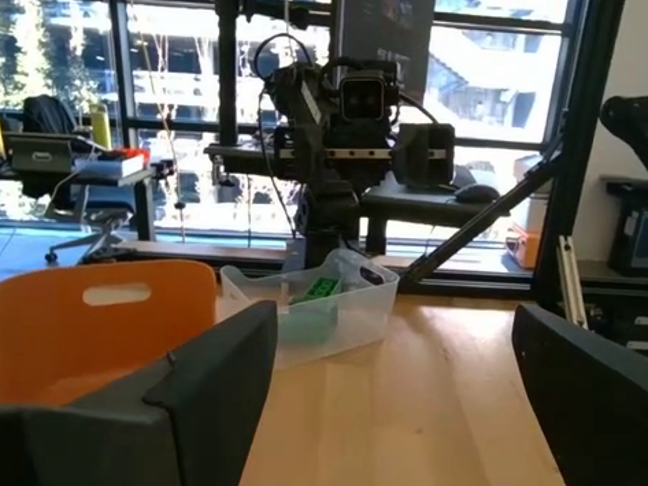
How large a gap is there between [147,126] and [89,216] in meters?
0.788

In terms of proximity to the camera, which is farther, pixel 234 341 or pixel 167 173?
pixel 167 173

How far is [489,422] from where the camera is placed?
1.407ft

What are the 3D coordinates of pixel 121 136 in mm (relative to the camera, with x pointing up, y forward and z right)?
(758, 3246, -1432)

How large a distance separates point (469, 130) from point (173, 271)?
325.0cm

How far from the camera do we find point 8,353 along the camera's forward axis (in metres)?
0.420

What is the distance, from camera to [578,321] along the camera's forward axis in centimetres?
61.9

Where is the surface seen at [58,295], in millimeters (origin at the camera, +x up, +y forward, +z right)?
(-51, 448, -258)

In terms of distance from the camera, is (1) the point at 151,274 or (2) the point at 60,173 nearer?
(1) the point at 151,274

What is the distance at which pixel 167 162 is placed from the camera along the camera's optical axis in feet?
7.888

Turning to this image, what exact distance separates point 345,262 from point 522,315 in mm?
547

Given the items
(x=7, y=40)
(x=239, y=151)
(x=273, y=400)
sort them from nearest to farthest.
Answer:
(x=273, y=400) → (x=239, y=151) → (x=7, y=40)

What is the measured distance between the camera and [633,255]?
312.8 cm

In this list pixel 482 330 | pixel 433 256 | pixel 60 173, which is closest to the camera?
pixel 482 330

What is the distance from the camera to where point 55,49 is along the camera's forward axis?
10.127 ft

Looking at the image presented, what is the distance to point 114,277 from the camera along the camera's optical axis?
1.502 feet

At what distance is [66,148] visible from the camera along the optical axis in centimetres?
189.2

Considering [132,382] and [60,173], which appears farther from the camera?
[60,173]

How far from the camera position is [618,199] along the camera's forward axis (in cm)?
317.1

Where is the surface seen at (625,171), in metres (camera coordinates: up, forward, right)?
(0.515, 3.029, 2.175)

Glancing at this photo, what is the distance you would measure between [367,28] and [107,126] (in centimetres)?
173.9

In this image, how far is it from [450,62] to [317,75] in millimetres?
2968

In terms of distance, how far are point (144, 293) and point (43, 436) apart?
459mm
